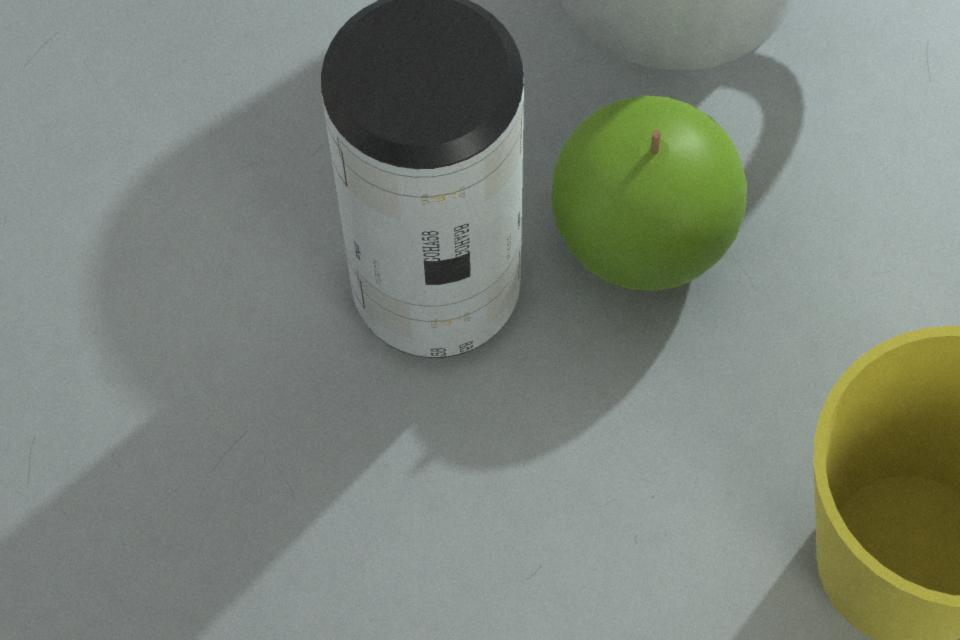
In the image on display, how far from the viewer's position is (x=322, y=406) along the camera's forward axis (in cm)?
66.4

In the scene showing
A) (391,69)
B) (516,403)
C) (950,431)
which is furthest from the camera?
(516,403)

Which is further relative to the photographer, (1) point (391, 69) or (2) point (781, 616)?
(2) point (781, 616)

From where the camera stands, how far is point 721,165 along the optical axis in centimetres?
64.2

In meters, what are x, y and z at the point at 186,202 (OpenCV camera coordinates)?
(-0.095, -0.038, 0.693)

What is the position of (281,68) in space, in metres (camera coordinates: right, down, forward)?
(-0.066, -0.083, 0.713)

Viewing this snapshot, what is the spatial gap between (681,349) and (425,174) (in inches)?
5.79

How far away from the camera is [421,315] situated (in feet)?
2.089

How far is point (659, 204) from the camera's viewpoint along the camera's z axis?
634 mm

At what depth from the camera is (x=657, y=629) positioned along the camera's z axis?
24.99 inches

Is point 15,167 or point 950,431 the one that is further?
point 15,167

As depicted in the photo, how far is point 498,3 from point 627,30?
0.051 m

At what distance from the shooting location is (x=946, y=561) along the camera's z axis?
63.8cm

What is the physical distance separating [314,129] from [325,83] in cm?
14.5

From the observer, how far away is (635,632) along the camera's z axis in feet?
2.081

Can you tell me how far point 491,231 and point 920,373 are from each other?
0.412 ft

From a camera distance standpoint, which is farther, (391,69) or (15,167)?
(15,167)

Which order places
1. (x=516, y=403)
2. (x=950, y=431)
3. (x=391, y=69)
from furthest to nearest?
(x=516, y=403) > (x=950, y=431) > (x=391, y=69)

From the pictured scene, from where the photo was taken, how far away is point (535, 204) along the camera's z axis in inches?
27.24

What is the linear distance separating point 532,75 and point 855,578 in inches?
8.55

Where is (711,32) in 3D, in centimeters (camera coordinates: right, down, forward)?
(7.4, -9.2, 69.1)

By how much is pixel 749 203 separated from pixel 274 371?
16.1cm

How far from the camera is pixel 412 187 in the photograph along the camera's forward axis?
1.842 feet
